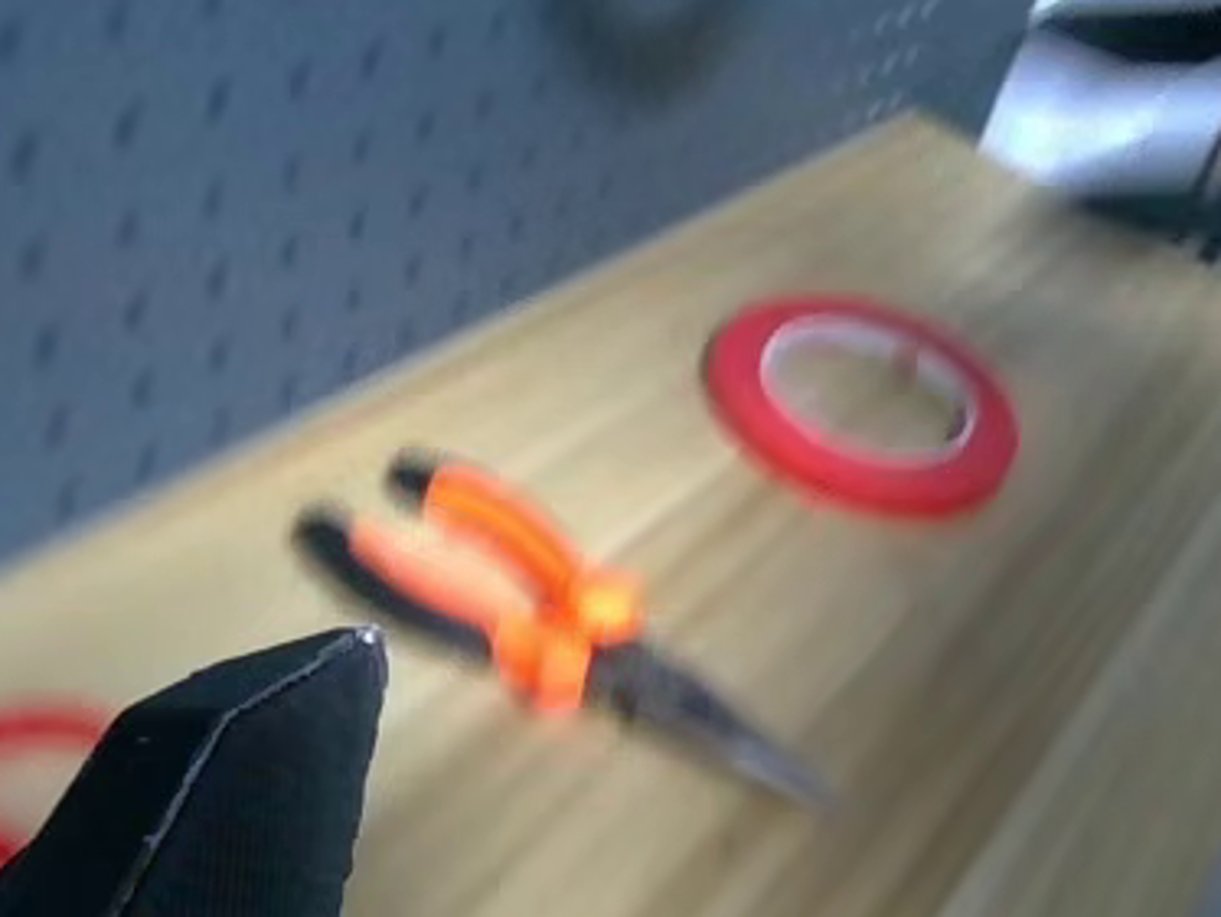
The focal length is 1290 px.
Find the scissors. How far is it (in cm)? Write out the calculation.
Position in the image: (559, 634)
Edges: (536, 705), (619, 576)
Size in pixels = √((619 - 536)² + (705 - 576)²) = 153 px
Real size ≈ 4.2 cm
Distance = focal length × real size / size in pixels = 1290 × 4.2 / 153 = 35.4 cm
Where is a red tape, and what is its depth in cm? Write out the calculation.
Position in the image: (922, 484)
Edges: (711, 339), (1012, 468)
Size in pixels = √((1012 - 711)² + (468 - 339)²) = 327 px
Real size ≈ 11.6 cm
Distance = focal length × real size / size in pixels = 1290 × 11.6 / 327 = 45.8 cm
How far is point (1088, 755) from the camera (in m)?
0.387
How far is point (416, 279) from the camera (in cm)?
39.8
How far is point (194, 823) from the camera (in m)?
0.071
